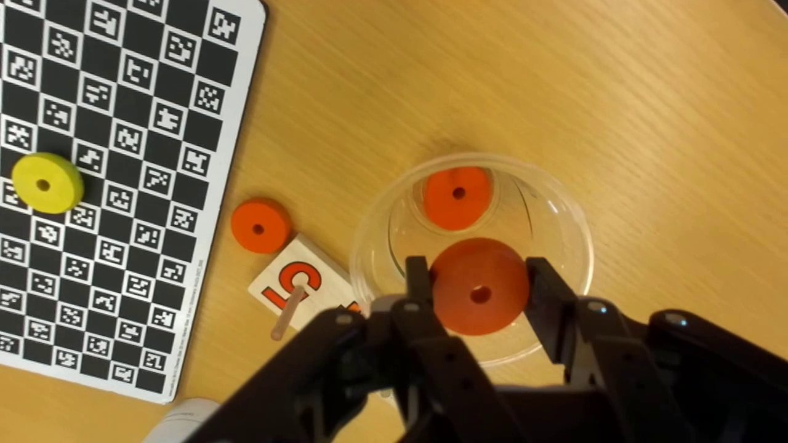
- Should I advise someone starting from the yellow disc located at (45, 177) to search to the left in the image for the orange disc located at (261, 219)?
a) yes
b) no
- b
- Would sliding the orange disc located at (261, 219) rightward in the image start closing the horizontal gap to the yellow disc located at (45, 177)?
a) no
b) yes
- a
